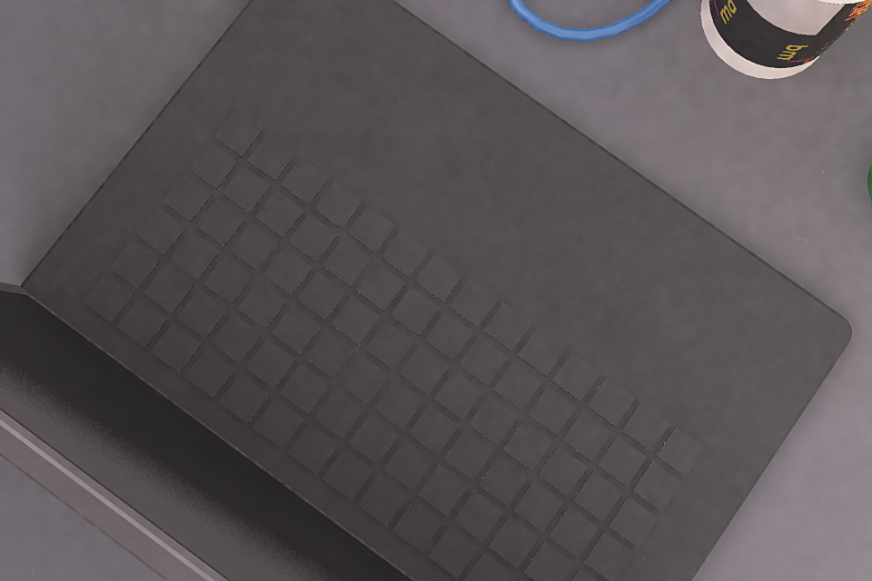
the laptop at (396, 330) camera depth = 0.523 m
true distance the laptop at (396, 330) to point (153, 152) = 0.138 m
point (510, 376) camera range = 0.522 m
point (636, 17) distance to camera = 0.559 m
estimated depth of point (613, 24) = 0.559 m
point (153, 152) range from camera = 0.533 m
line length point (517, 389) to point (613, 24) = 0.183 m
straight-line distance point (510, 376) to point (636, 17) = 0.185 m
